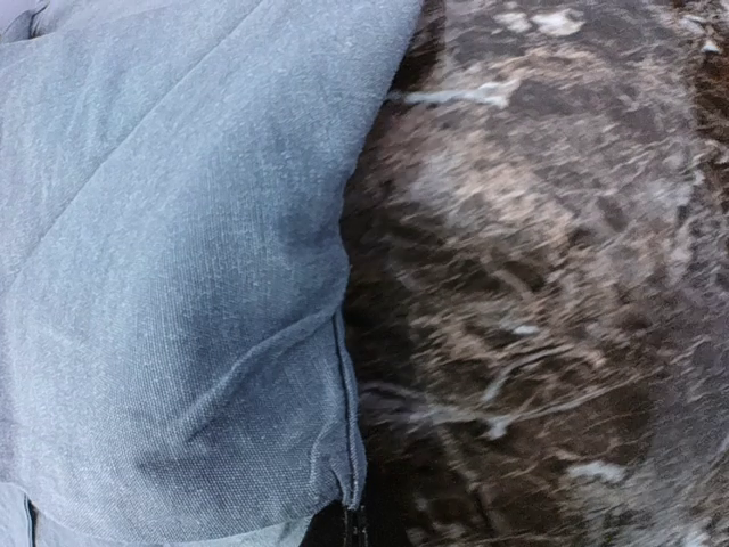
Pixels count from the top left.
For this photo, is point <73, 128> or point <156, 369> closer to the camera?
point <156, 369>
What's the 3D distance point <452, 431> to point <156, 369> in m? Roughly is fine.
0.08 metres
Please report the distance between the lens and point <219, 231>. In m, please. Roughly is fine.
0.10 metres
Give the depth of point <452, 431> relative to the camera. In m, please. Roughly is fine.
0.09 metres
How far off is point <219, 231> from point <396, 299> in m? Roughly is fine.
0.05 metres
How far does point <396, 299> lie from the point of view of this shot in m? Roughly is fine.
0.10 metres
